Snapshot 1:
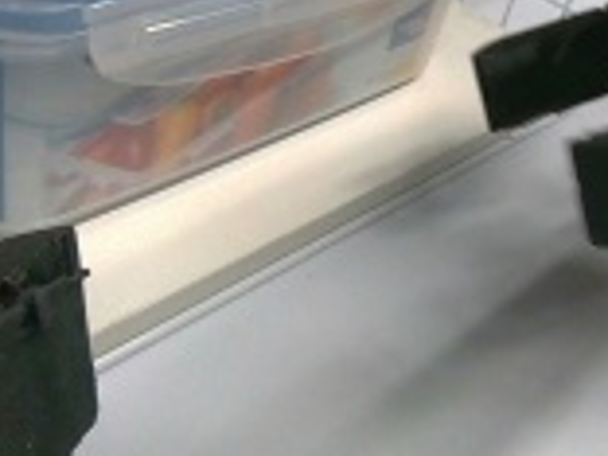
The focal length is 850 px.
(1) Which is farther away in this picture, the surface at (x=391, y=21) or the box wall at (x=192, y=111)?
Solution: The surface at (x=391, y=21).
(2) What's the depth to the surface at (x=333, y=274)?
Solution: 25.6 centimetres.
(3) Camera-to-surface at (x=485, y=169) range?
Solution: 31.6 centimetres.
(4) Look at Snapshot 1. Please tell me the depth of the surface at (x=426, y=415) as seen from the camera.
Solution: 22.2 centimetres.
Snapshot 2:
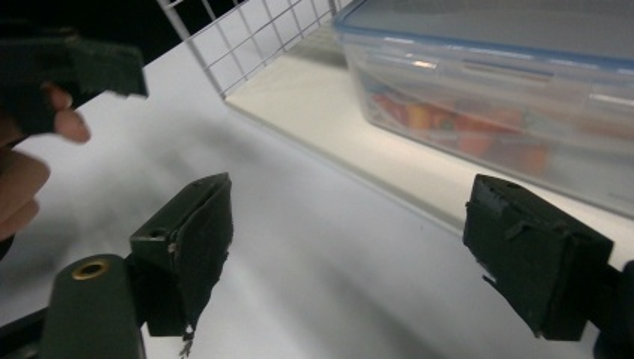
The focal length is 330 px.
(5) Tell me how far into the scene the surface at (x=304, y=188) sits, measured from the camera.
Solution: 21.4 centimetres.
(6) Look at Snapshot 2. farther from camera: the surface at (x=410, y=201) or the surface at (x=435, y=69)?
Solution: The surface at (x=410, y=201).
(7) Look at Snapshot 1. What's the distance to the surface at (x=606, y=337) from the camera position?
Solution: 25.8 centimetres.
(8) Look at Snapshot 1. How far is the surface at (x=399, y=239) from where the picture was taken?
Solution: 27.5 centimetres.
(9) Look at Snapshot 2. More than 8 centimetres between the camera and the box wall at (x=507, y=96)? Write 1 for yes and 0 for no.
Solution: 1
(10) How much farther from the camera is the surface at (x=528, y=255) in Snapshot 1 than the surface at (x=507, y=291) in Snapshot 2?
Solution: 20.6 centimetres.
